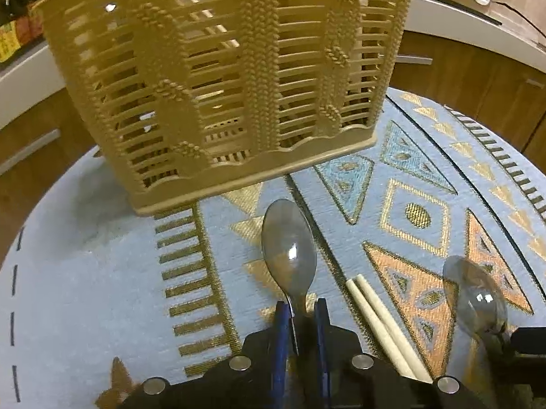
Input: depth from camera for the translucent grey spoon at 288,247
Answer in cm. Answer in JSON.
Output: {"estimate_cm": 13.9}
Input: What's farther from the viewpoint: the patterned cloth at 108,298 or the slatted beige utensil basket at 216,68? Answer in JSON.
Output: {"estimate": "patterned cloth"}
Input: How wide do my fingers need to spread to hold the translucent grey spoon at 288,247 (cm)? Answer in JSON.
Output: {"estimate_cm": 2.7}
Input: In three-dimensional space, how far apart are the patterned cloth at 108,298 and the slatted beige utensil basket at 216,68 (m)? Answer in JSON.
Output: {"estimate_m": 0.136}
